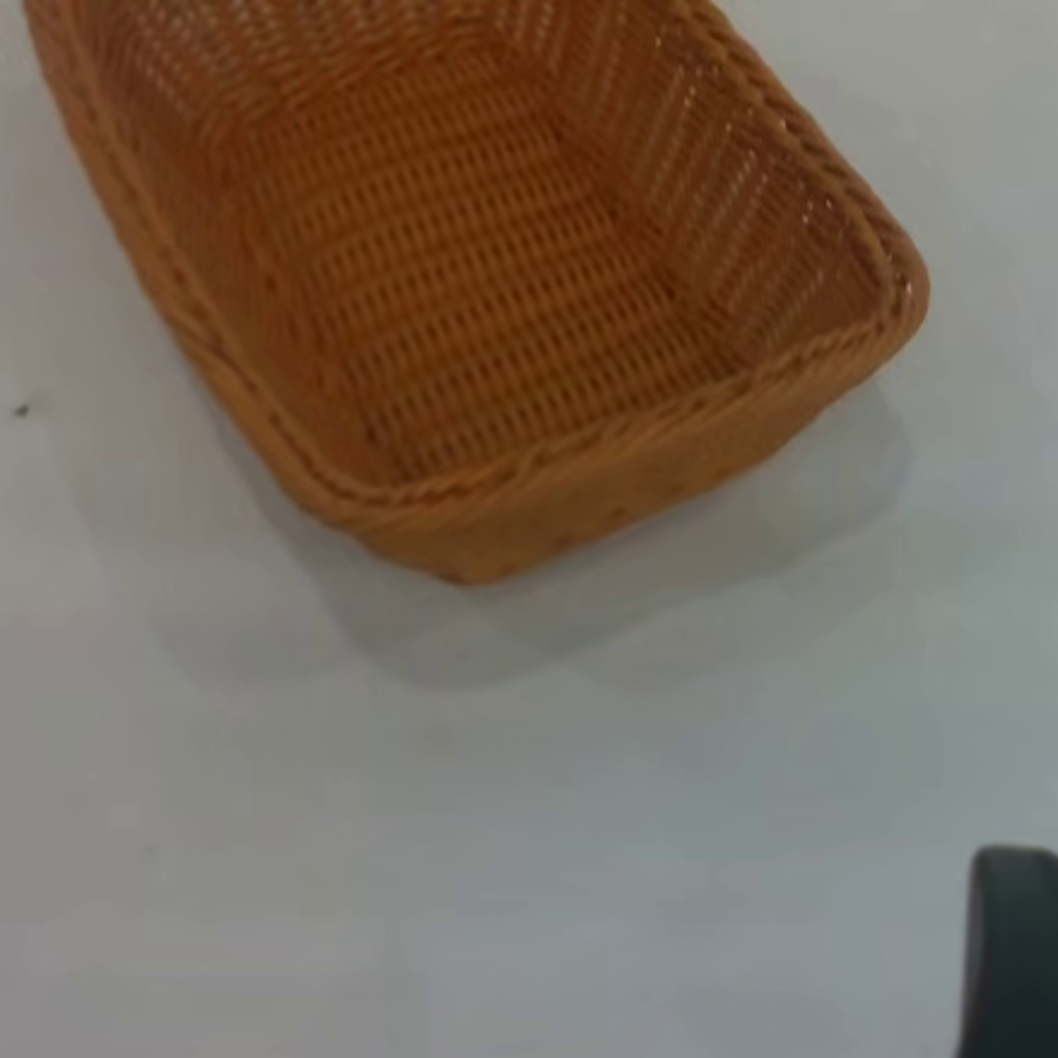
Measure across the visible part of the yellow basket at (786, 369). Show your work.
True size ≈ 22.1 cm
Edge pixels: (145, 290), (926, 290)
Apparent size = 926 - 145 = 781 px
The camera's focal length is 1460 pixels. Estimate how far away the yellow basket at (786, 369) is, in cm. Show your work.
Distance = focal length × true size / apparent size = 1460 × 22.1 / 781 = 41.3 cm
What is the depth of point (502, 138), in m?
0.559
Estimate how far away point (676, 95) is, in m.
0.507
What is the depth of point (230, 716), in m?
0.445
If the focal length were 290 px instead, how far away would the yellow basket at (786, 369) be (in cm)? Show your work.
Distance = focal length × true size / apparent size = 290 × 22.1 / 781 = 8.2 cm
